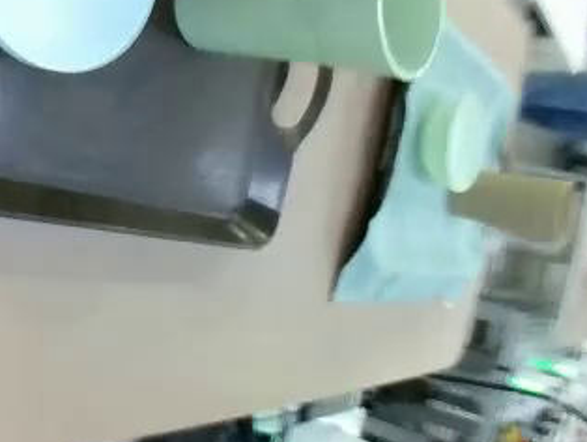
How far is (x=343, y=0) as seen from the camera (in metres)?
0.364

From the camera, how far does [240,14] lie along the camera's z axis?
0.413m

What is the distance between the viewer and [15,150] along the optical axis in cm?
37.7

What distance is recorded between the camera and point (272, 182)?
58.2 centimetres
